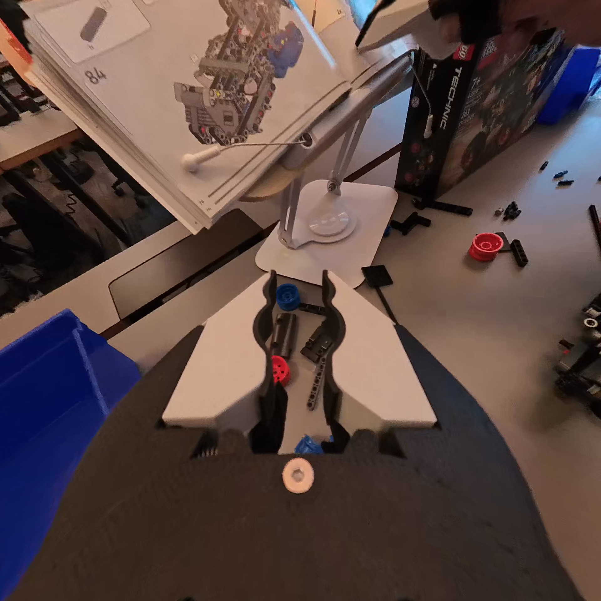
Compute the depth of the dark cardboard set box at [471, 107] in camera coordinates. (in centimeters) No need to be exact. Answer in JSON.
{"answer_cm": 30}
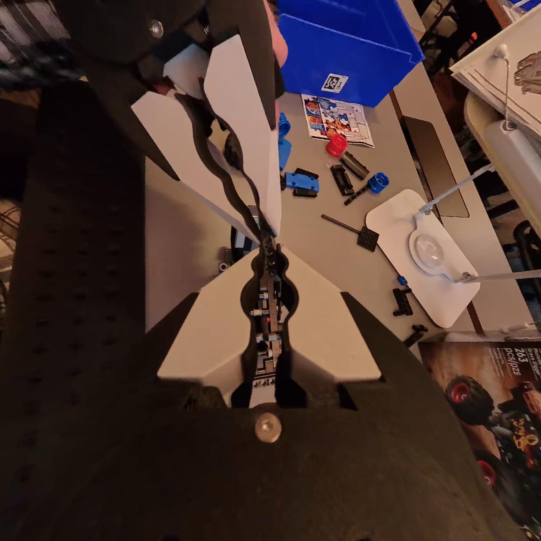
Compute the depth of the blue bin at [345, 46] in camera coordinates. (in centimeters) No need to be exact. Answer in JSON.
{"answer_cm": 35}
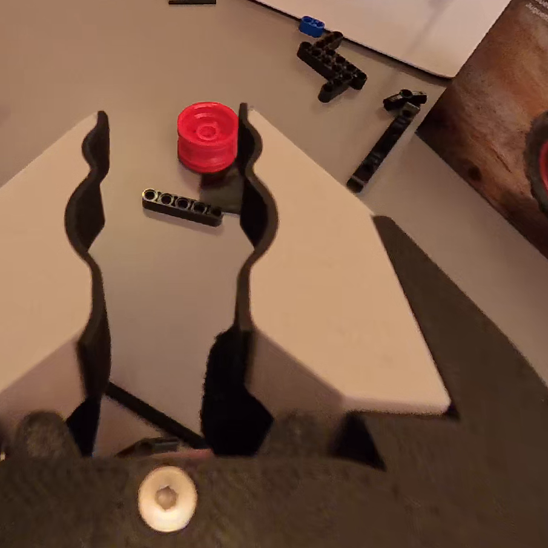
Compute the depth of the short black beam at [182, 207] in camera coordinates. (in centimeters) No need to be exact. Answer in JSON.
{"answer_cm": 22}
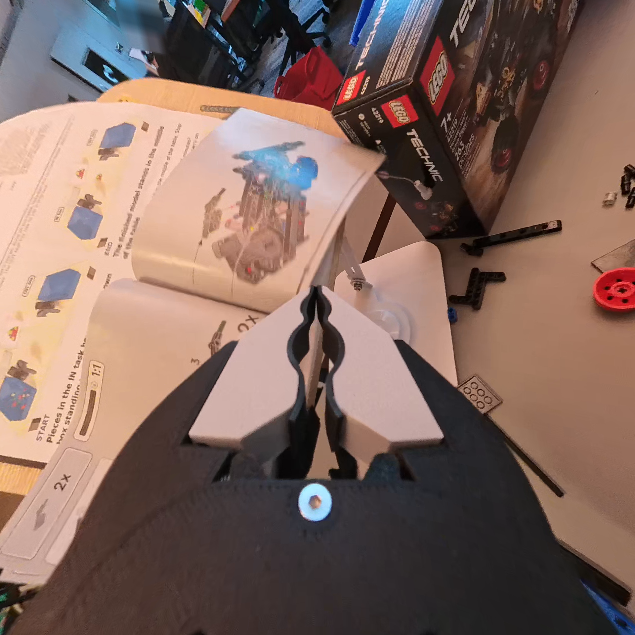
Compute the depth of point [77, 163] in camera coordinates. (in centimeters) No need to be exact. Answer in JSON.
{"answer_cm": 22}
